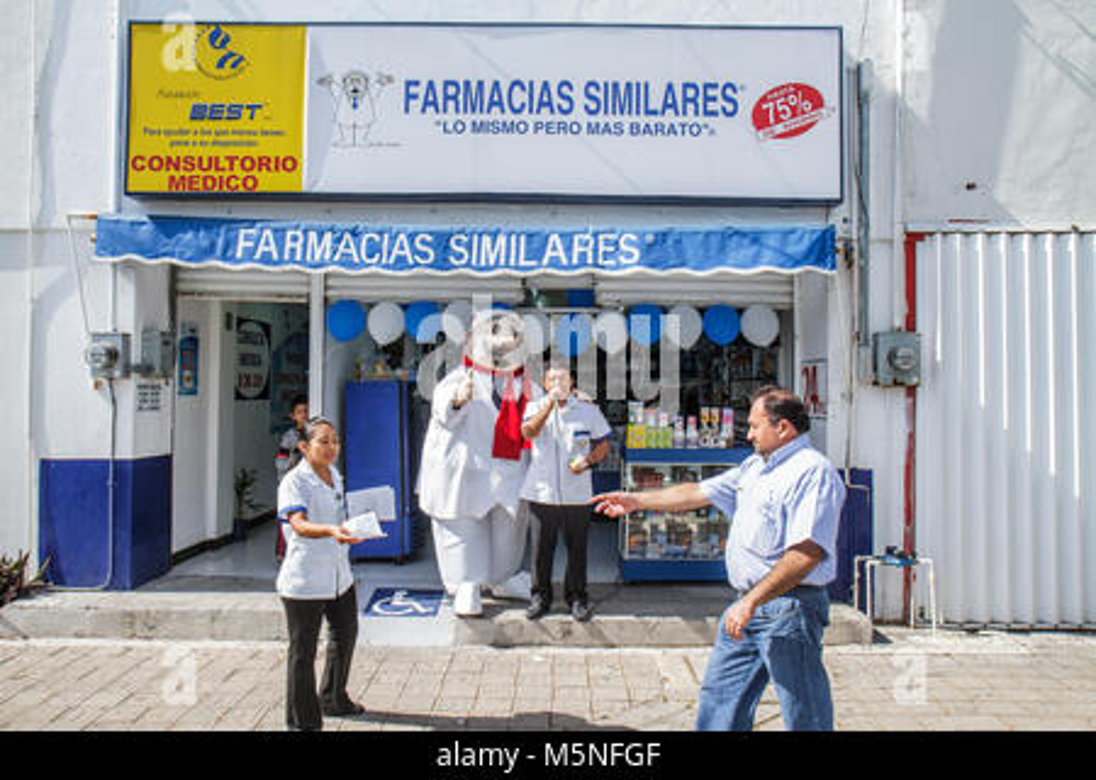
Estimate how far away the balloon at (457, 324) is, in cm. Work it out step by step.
Opposite edges: (457, 300), (457, 344)
True size ≈ 37.5 cm
Size in pixels = 344 - 300 = 44 px
Focal length ≈ 770 px
Distance = focal length * true size / size in pixels = 770 * 37.5 / 44 = 656.2 cm
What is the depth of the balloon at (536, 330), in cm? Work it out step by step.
Opposite edges: (533, 311), (541, 353)
True size ≈ 37.3 cm
Size in pixels = sqrt((541 - 533)^2 + (353 - 311)^2) = 43 px
Distance = focal length * true size / size in pixels = 770 * 37.3 / 43 = 667.9 cm
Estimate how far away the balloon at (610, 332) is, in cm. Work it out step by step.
Opposite edges: (610, 310), (610, 354)
True size ≈ 37.8 cm
Size in pixels = 354 - 310 = 44 px
Distance = focal length * true size / size in pixels = 770 * 37.8 / 44 = 661.5 cm
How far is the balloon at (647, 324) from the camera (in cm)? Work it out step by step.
Opposite edges: (648, 304), (648, 345)
True size ≈ 35.8 cm
Size in pixels = 345 - 304 = 41 px
Distance = focal length * true size / size in pixels = 770 * 35.8 / 41 = 672.3 cm
